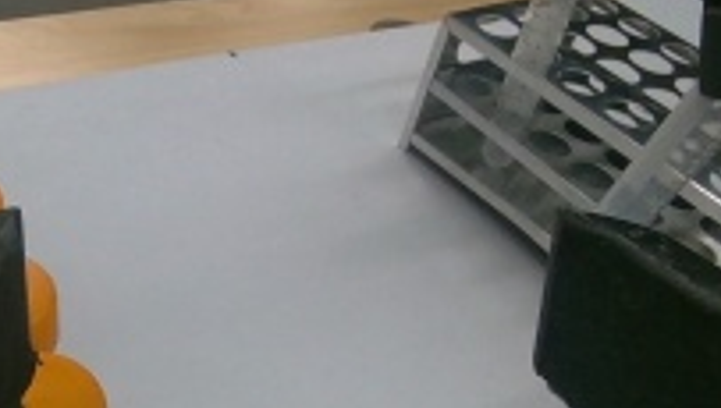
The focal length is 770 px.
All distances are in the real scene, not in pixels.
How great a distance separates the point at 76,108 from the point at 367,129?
14.7cm

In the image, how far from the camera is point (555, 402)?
297 mm

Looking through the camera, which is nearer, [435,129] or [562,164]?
[562,164]

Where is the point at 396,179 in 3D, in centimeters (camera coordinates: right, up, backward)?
(1.5, 1.1, -37.9)

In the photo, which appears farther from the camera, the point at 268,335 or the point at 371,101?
the point at 371,101

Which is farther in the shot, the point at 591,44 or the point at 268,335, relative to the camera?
the point at 591,44

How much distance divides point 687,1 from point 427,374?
46.2 cm

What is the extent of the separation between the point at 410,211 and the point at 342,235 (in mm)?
40

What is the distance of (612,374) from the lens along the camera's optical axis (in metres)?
0.09

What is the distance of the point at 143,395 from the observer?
248 mm

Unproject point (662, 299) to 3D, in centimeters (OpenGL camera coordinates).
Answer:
(3.0, -1.0, -8.5)

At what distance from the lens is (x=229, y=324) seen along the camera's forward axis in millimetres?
282

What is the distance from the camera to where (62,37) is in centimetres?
44.3

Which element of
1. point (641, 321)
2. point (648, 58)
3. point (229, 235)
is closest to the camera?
point (641, 321)

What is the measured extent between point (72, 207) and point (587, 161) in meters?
0.21

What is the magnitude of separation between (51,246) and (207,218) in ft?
0.22

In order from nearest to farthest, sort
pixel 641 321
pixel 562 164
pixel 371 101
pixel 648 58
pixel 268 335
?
pixel 641 321
pixel 268 335
pixel 562 164
pixel 648 58
pixel 371 101

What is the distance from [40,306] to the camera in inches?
4.00

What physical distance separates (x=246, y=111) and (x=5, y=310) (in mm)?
320

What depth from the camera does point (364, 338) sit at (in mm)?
296

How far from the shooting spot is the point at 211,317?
0.928ft

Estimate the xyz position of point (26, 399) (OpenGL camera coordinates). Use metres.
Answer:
(-0.047, -0.028, -0.102)

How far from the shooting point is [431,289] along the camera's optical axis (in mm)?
326
